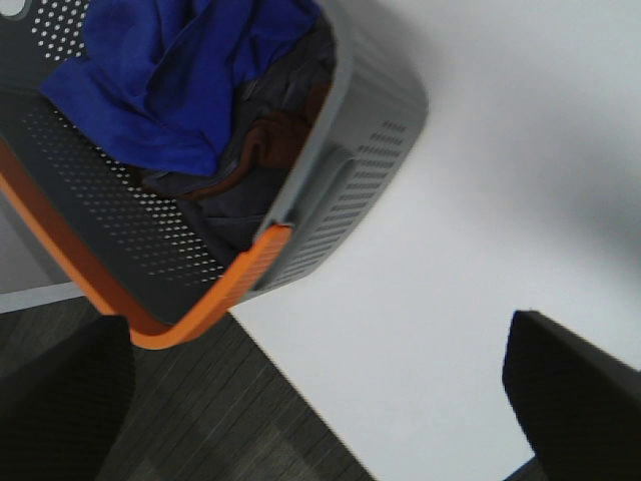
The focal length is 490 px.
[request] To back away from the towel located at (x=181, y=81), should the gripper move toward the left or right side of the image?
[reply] right
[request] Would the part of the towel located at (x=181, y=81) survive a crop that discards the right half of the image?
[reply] yes
